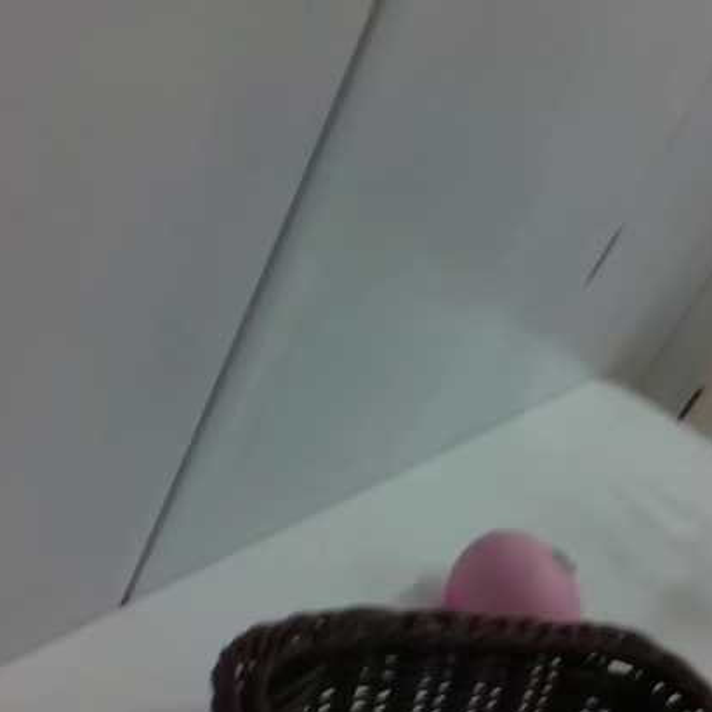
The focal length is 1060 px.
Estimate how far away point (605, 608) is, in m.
0.600
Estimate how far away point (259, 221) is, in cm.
35.2
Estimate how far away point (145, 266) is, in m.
0.321
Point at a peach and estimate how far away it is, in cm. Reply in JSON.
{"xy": [511, 575], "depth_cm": 49.5}
